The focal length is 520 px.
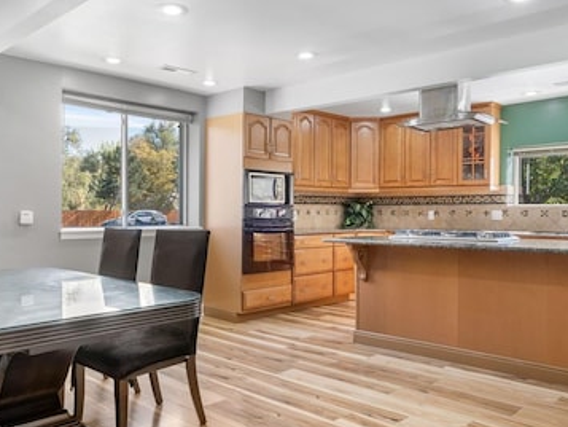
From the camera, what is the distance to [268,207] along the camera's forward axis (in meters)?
5.47

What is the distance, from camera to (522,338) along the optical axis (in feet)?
12.0

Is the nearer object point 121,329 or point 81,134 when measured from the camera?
point 121,329

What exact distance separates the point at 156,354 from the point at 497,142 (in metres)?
5.07

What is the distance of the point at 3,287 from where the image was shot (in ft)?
8.07

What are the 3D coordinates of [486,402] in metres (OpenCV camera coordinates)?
(1.15, 1.09, 3.12)

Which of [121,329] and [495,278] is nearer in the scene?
[121,329]

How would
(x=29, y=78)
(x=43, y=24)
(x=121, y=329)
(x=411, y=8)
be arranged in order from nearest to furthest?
(x=121, y=329) < (x=43, y=24) < (x=411, y=8) < (x=29, y=78)

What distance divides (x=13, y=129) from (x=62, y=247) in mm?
1061

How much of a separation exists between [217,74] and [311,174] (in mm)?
1927

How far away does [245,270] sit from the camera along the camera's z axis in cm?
526

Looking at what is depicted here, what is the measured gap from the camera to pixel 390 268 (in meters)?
4.31

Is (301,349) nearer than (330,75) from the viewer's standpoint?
Yes

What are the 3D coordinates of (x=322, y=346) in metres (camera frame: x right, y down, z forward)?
(0.30, 1.09, 4.32)

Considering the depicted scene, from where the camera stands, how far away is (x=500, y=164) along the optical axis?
6.33 meters

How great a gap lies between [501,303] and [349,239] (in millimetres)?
1177

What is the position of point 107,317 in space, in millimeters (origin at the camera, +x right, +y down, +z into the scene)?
(-664, 390, 1915)

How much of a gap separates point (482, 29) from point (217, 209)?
9.77 ft

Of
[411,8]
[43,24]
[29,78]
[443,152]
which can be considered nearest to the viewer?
[43,24]

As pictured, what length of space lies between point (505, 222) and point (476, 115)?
234 cm

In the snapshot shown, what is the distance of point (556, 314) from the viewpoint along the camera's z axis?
11.6 ft

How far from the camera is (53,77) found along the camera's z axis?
4.34m

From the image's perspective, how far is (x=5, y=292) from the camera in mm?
2318
